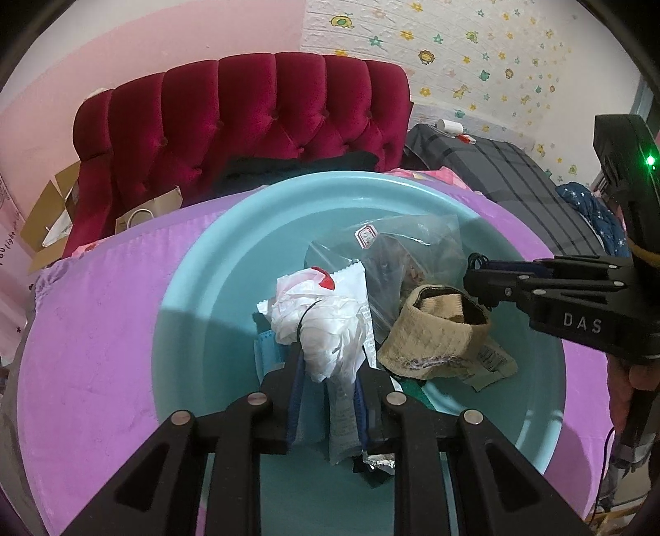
The light blue basin near 198,264 and the crumpled white plastic bag near 326,318 are 0.079m apart.
The surface at 444,418 and the red tufted headboard near 256,120 are 0.860m apart.
The surface at 289,470 and the surface at 284,396 are 0.092m apart.
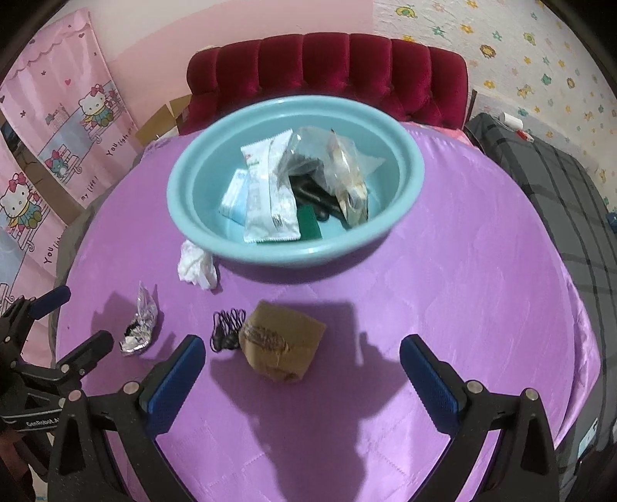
The white sachet near 270,197 and the red headboard near 328,70 are 0.846m apart.
The surface at 223,346 and the brown paper package near 284,346 are 0.069m apart.
The surface at 191,111 and the surface at 181,265 are 0.975m apart.
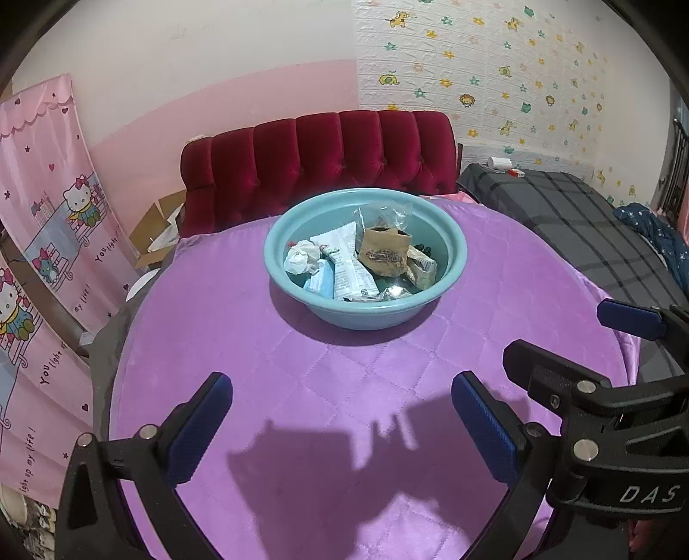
The surface at 179,228 and the surface at 553,333 are 1.210m apart.
The white packet near 344,262 and the purple quilted cloth near 327,387 are 0.164m apart.
The red tufted headboard near 318,159 and the tan sock near 385,254 are 0.834m apart.
